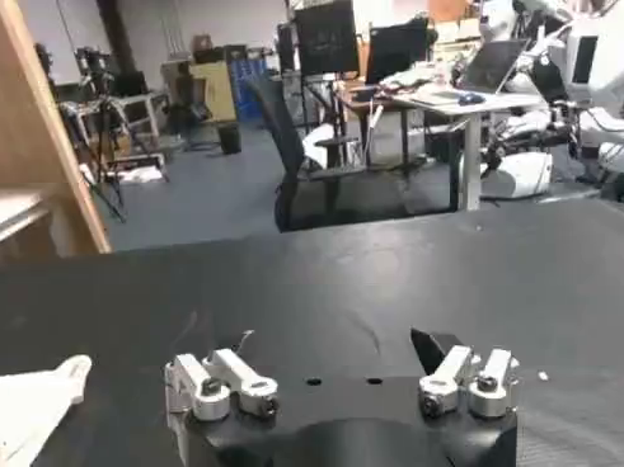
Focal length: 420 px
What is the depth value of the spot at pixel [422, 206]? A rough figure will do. I'd estimate 290 centimeters.
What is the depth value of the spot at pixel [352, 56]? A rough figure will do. I'd estimate 217 centimeters.
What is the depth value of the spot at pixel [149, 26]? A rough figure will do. I'd estimate 633 centimeters.
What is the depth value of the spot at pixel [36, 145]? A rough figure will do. I'd estimate 141 centimeters.
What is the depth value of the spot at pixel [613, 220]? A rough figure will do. I'd estimate 53 centimeters.
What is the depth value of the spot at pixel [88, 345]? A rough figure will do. I'd estimate 43 centimeters.
